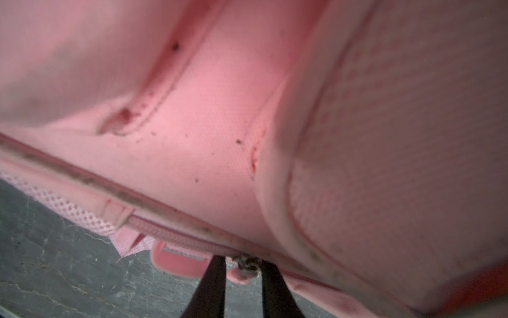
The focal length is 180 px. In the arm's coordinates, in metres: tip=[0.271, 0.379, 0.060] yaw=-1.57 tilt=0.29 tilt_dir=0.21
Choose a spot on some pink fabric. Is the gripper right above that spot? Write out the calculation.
Pink fabric: at (220, 124)
Where the gripper would land: (242, 260)
Gap right in the picture ≈ -0.004 m
Gap up in the picture ≈ 0.067 m
Picture right, in the arm's axes = (cos(yaw), sin(yaw)) = (cos(-1.57), sin(-1.57)) = (0.001, -1.000)
Picture up, in the arm's axes = (-sin(yaw), cos(yaw)) = (1.000, 0.001)
Move = gap right × picture right + gap up × picture up = -0.004 × (0.001, -1.000) + 0.067 × (1.000, 0.001) = (0.067, 0.004) m
Target = tip + move = (0.271, 0.379) + (0.067, 0.004) = (0.338, 0.383) m
Distance to move = √(0.067² + 0.004²) = 0.067 m
Lined up (within 0.02 m)? 0.067 ≥ 0.02, so no
